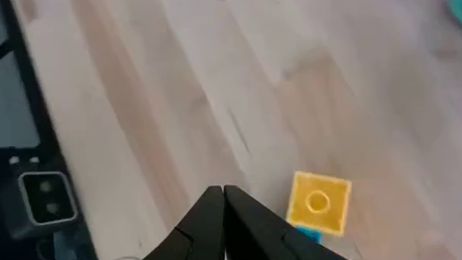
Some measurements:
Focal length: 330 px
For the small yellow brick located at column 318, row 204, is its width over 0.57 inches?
Yep
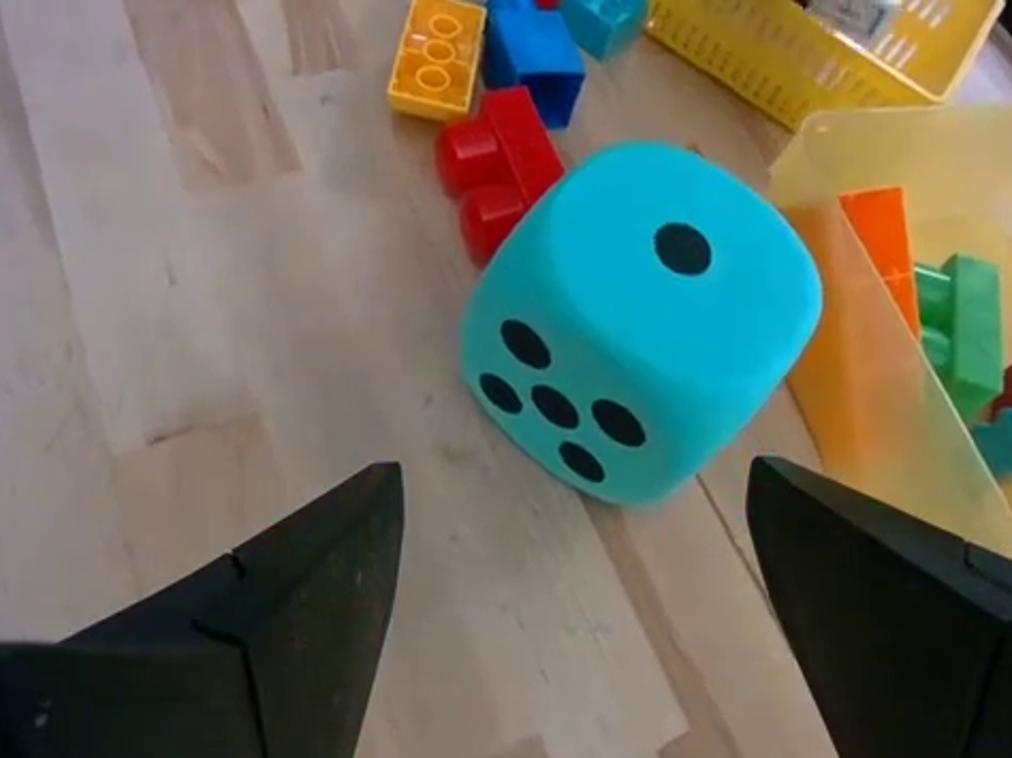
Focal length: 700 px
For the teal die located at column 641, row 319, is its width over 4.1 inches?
Nope
